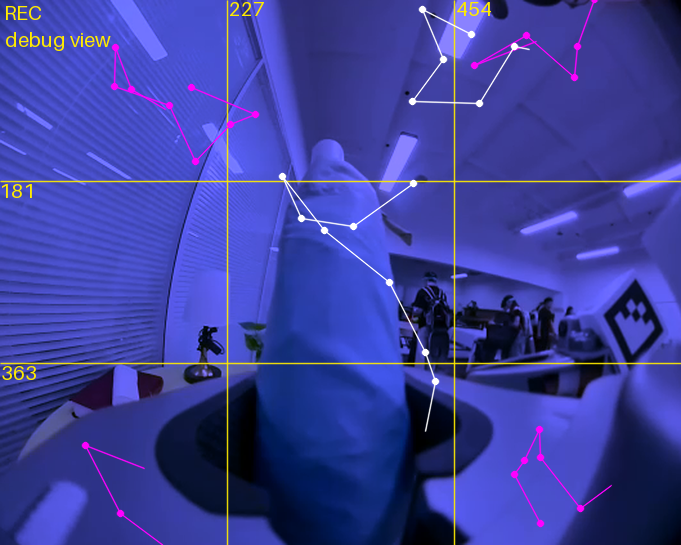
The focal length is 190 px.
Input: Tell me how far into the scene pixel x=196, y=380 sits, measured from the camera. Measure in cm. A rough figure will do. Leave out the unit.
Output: 50
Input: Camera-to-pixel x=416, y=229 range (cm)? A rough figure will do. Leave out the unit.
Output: 409
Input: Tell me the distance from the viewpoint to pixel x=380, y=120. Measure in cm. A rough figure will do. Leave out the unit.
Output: 248
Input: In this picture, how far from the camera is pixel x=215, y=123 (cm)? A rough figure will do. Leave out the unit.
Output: 64
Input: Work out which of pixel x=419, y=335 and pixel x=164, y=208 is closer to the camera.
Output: pixel x=164, y=208
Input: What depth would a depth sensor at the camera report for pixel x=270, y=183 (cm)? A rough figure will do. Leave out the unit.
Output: 150
